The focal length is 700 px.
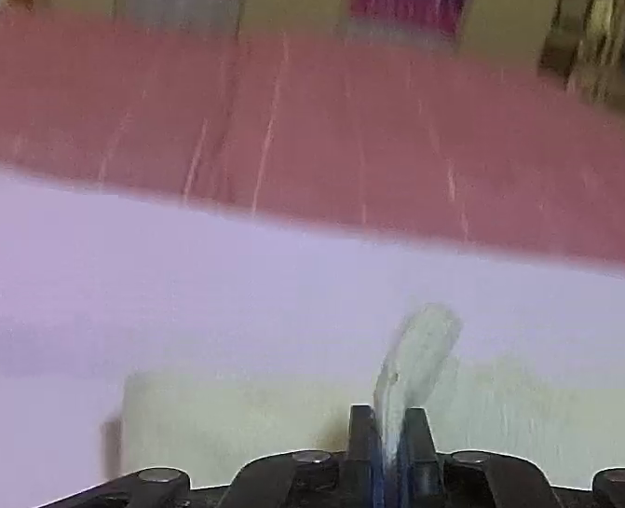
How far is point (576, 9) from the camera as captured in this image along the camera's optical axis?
2.650 meters

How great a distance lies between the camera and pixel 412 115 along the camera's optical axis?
51.25 inches

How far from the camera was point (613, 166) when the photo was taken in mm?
1321

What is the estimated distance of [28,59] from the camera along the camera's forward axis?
1.354 m

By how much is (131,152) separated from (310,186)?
0.288 meters

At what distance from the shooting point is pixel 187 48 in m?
1.576

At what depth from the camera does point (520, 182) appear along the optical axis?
3.674 ft

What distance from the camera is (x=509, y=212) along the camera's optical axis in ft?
3.314

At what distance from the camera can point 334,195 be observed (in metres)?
0.935

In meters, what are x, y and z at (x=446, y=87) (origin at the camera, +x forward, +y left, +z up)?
(1.534, -0.298, 0.377)

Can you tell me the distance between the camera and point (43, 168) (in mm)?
921

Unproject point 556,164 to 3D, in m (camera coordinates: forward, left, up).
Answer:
(1.246, -0.452, 0.168)

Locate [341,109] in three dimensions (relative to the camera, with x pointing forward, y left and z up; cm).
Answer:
(124.7, -5.0, 26.0)
